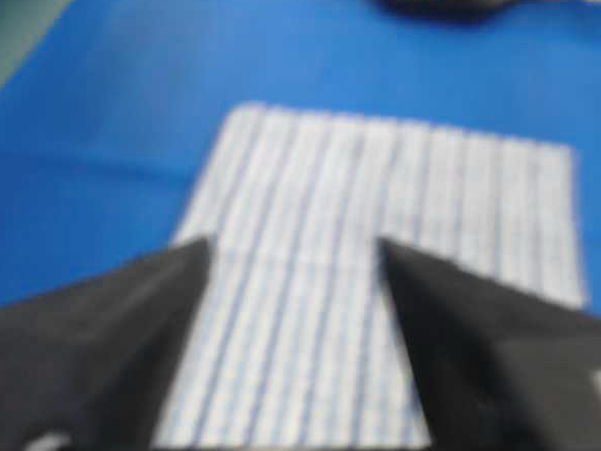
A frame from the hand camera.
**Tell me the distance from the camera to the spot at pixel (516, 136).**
About 50.8 cm from the camera.

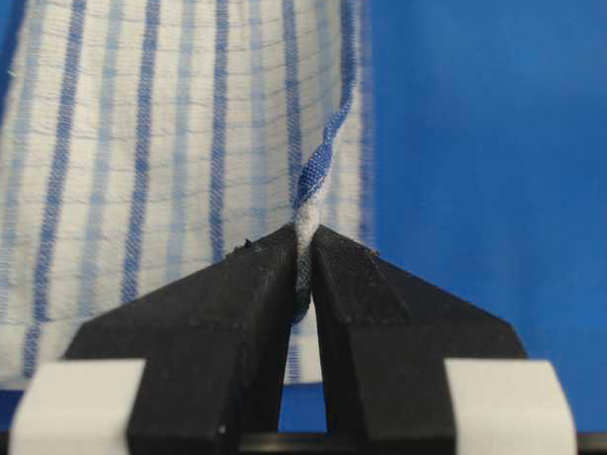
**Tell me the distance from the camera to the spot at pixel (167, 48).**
About 23.6 cm from the camera.

